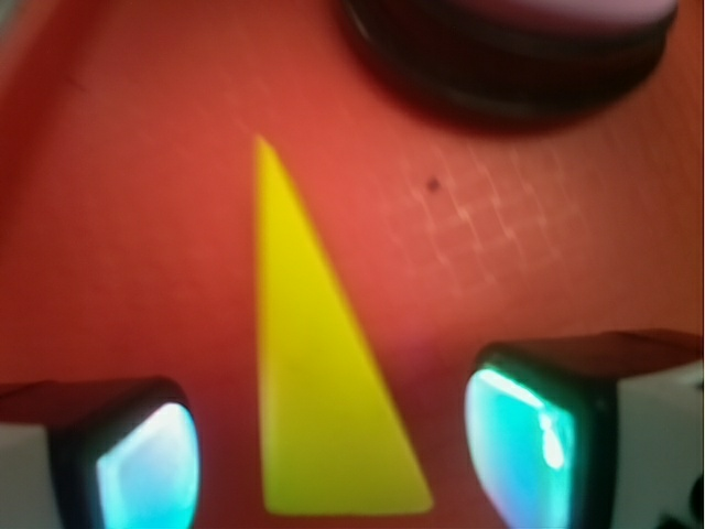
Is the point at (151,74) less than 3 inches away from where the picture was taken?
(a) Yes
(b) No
b
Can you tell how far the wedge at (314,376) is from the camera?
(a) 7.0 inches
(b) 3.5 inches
b
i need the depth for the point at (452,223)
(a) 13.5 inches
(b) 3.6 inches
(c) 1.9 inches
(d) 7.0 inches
b
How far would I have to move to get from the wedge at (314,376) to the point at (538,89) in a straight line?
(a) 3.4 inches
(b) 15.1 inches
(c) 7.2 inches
a
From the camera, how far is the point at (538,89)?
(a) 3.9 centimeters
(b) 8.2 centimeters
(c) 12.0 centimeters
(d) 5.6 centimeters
b
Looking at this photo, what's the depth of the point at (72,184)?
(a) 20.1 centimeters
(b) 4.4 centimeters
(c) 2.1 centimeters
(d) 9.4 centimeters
d
